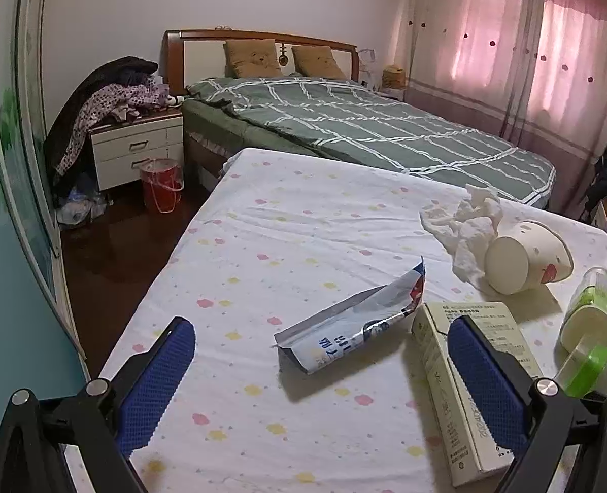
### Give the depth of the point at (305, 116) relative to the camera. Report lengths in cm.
About 147.9 centimeters.

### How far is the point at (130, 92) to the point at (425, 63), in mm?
Close to 2885 millimeters.

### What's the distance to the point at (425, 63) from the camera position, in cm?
Maybe 276.1 centimeters.

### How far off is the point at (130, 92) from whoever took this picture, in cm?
Depth: 140.1 centimeters.

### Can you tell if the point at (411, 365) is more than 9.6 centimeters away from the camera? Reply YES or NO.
YES

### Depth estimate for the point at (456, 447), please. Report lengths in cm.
12.2 centimeters or so.

